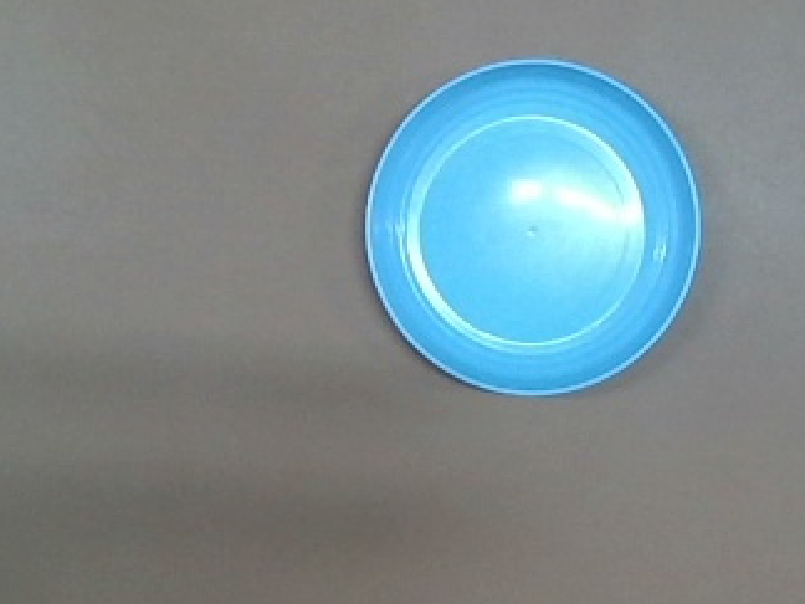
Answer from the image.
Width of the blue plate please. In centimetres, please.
approximately 19.7cm

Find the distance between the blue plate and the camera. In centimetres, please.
approximately 58.8cm

